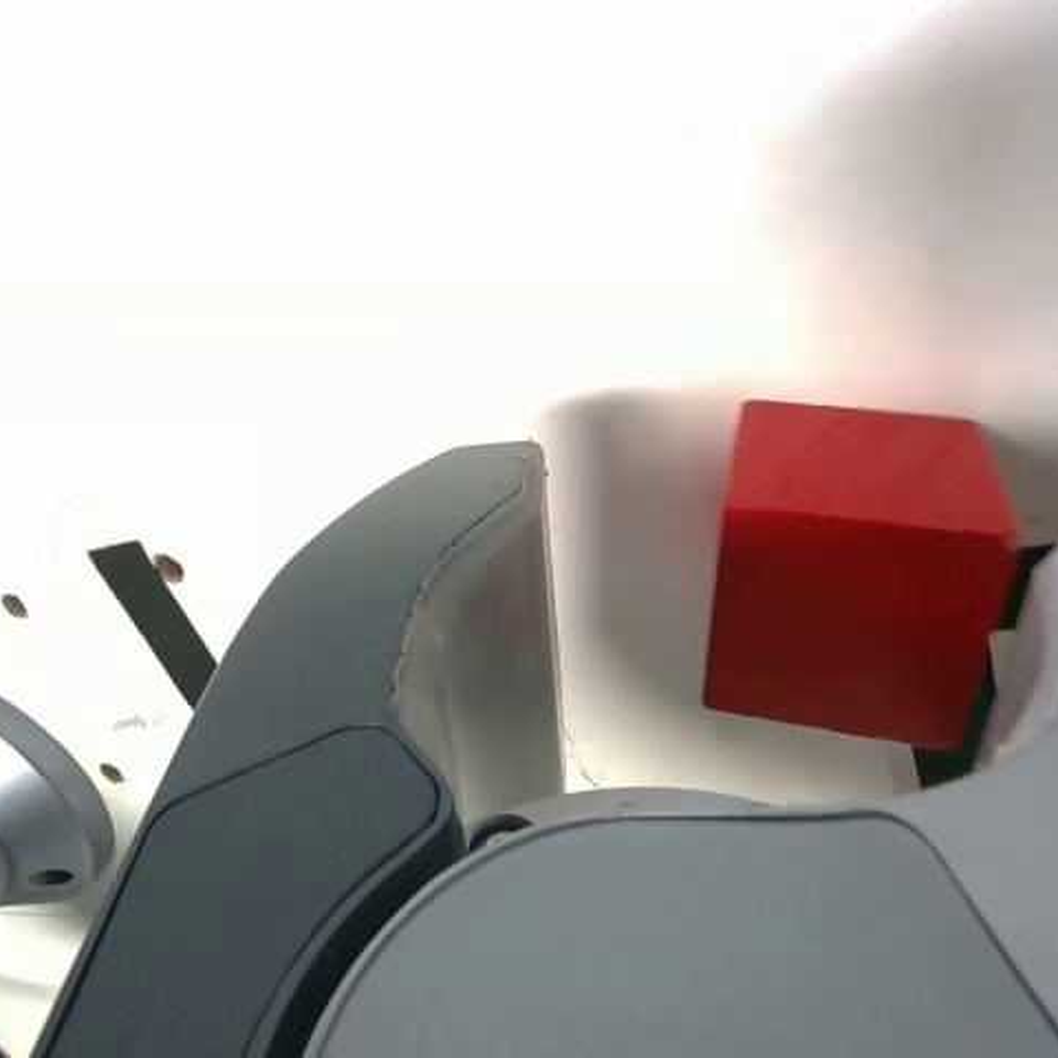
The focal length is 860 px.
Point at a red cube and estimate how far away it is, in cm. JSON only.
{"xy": [865, 571], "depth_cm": 12.5}
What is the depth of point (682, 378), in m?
0.16
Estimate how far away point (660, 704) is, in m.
0.20
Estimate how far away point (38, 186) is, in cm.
17.6
